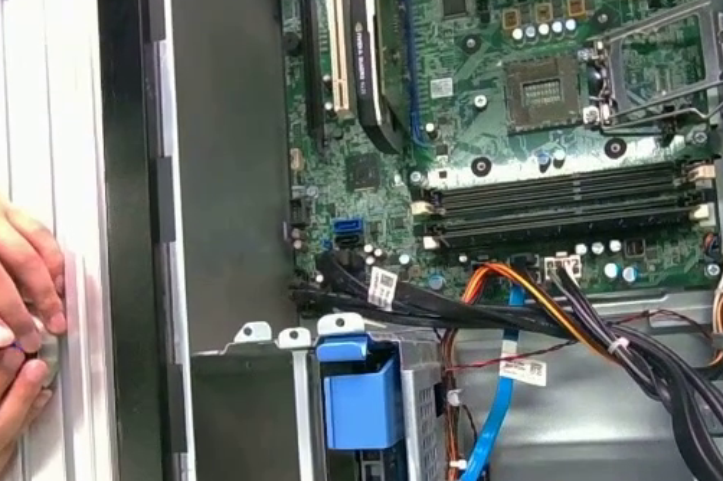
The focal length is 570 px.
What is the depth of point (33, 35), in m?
0.439
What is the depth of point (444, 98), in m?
0.343
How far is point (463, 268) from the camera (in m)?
0.335
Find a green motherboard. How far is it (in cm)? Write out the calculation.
Position in the image: (499, 162)
Endpoints: (290, 135), (716, 135)
Apparent size = 716 - 290 = 426 px
True size ≈ 24.9 cm
Distance from the camera = focal length * true size / apparent size = 570 * 24.9 / 426 = 33.3 cm
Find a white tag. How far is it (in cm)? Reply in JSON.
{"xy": [383, 281], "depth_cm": 27.1}
